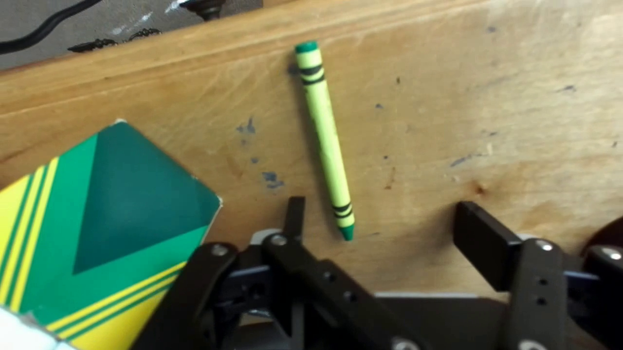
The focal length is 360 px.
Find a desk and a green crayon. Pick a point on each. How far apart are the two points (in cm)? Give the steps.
Desk: at (413, 122), depth ≈ 14.3 cm
Green crayon: at (328, 141), depth ≈ 14.1 cm
Difference across the image ≈ 3.5 cm
Depth difference = 14.3 − 14.1 = 0.2 cm
Total distance = √(difference across the image² + depth difference²) = √(3.5² + 0.2²) = 3.5 cm
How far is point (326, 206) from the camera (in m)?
0.165
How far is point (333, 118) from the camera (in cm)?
14.2
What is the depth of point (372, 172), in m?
0.155
